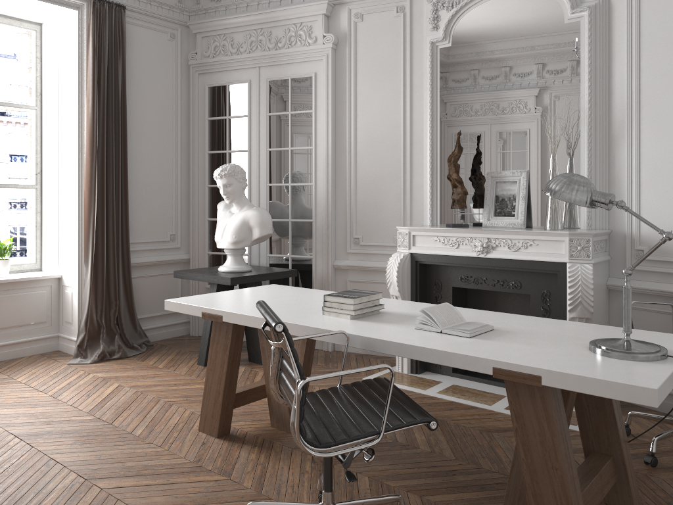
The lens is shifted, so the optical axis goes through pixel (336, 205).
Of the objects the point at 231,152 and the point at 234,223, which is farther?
the point at 231,152

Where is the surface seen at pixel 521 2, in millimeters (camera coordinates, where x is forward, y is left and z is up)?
(4348, -1385, 1519)

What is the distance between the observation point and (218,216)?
5086mm

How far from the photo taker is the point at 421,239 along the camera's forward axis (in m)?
4.47

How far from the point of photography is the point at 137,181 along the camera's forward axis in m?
5.49

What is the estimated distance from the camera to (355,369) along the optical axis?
1959 mm

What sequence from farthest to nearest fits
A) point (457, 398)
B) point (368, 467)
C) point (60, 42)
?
point (60, 42) → point (457, 398) → point (368, 467)

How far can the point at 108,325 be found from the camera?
5094mm

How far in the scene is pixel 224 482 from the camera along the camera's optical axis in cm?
275

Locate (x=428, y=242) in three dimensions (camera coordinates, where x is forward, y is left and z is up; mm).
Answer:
(4436, -700, -282)

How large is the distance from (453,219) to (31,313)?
373cm

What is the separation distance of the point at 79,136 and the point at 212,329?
2.68 m

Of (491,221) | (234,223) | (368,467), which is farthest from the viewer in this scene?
(234,223)

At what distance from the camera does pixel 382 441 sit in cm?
323

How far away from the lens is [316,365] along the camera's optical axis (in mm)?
4765

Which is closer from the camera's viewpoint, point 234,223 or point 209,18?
point 234,223

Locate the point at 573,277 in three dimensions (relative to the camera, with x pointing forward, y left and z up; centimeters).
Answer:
(364, -148, -45)

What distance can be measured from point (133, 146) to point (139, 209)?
0.59 meters

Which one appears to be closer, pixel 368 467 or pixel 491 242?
pixel 368 467

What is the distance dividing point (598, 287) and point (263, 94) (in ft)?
11.0

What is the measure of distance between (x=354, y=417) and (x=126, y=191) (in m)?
3.80

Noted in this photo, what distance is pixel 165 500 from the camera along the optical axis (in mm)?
2587

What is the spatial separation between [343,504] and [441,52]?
360cm
